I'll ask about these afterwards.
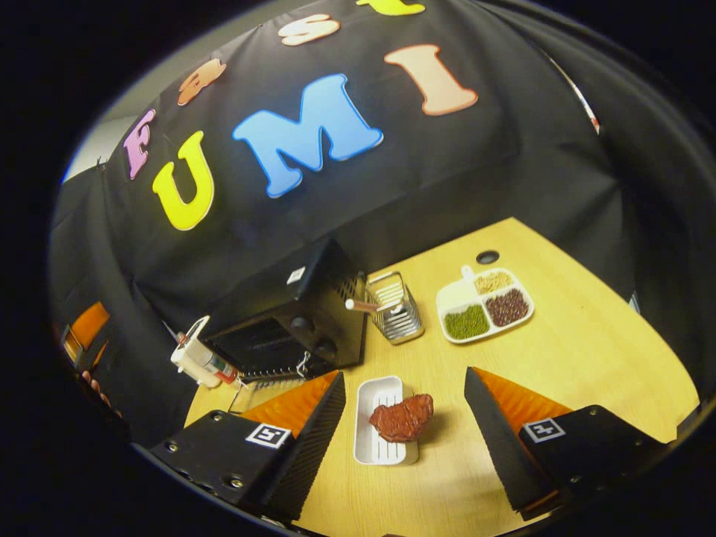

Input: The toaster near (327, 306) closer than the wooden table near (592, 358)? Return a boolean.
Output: false
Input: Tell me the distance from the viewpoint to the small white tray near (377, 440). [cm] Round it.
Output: 24
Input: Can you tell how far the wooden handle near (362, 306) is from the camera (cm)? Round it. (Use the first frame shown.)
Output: 34
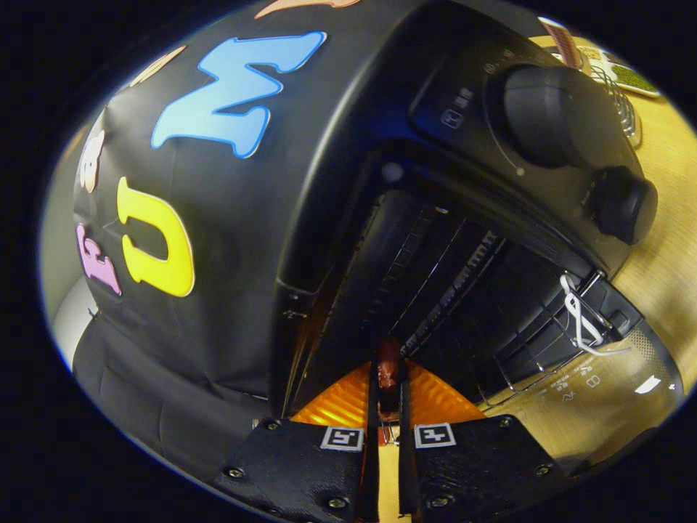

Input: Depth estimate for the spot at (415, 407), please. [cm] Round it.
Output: 8
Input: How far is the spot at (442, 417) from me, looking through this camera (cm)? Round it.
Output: 7
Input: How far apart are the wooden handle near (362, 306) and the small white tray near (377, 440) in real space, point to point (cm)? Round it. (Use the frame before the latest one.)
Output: 22
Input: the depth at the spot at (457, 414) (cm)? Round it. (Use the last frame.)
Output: 7
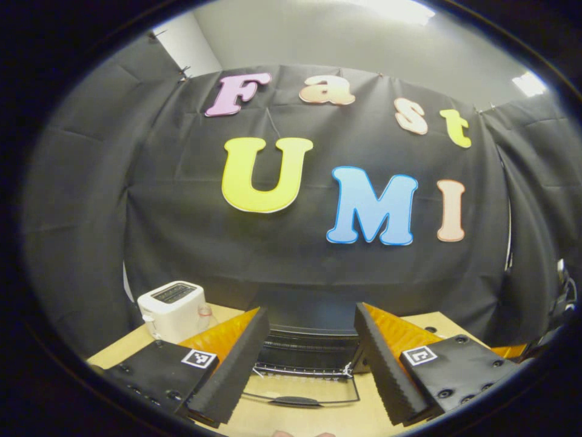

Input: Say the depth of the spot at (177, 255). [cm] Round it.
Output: 72
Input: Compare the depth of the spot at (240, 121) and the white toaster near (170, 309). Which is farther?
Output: spot at (240, 121)
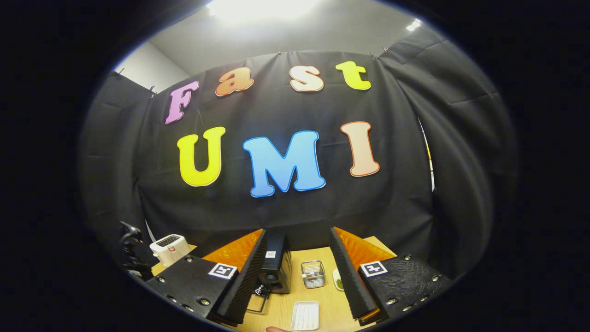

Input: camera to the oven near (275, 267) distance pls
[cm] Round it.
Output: 30
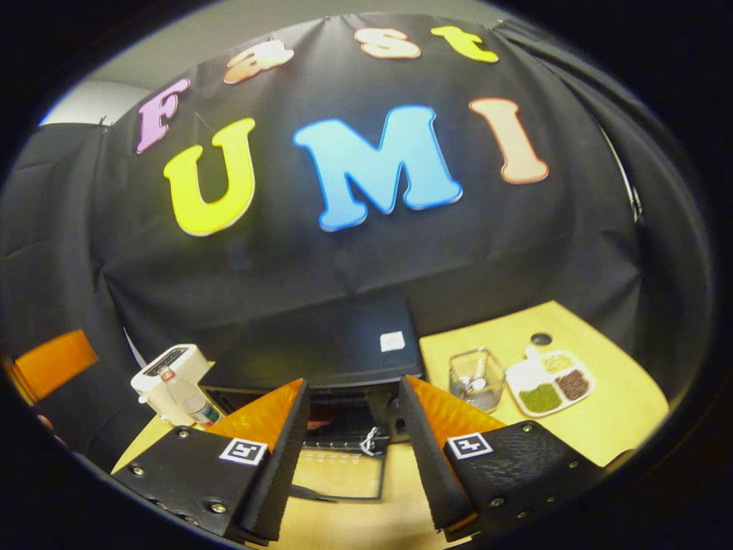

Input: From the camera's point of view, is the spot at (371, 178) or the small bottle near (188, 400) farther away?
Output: spot at (371, 178)
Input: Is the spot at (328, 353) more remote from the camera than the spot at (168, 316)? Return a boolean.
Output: false
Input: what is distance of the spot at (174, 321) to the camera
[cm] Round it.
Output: 57
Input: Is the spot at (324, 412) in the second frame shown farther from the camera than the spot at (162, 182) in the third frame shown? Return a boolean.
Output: false
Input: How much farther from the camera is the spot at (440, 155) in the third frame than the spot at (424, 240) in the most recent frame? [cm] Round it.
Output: 12
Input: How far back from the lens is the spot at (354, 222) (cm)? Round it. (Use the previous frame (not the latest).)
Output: 63
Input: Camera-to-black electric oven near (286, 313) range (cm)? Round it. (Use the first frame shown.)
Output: 34
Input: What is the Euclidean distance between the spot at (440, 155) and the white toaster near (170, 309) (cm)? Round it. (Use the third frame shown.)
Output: 119
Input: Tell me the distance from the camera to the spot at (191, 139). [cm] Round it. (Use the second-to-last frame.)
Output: 62
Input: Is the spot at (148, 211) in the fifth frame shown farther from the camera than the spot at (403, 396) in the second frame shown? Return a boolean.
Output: true
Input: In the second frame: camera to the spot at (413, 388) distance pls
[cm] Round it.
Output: 9
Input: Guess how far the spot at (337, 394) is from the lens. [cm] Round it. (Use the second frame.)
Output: 10
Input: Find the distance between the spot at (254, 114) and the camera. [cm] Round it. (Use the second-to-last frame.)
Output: 64
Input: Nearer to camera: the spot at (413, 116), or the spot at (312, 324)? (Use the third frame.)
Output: spot at (312, 324)
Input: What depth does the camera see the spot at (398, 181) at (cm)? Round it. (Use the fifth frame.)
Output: 50
